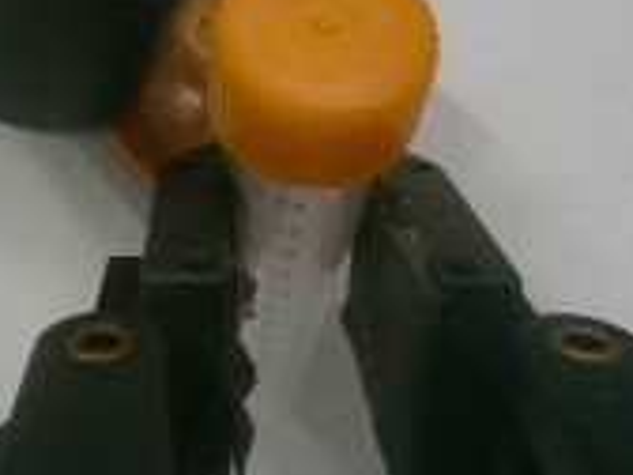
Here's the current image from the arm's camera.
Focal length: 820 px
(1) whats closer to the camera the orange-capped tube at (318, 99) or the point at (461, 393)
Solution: orange-capped tube at (318, 99)
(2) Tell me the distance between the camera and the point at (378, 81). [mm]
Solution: 58
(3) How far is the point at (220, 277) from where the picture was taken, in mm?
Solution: 75
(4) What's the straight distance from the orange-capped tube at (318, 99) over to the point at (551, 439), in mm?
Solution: 31
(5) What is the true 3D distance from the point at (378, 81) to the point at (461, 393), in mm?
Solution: 35
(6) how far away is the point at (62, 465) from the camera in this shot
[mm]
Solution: 57
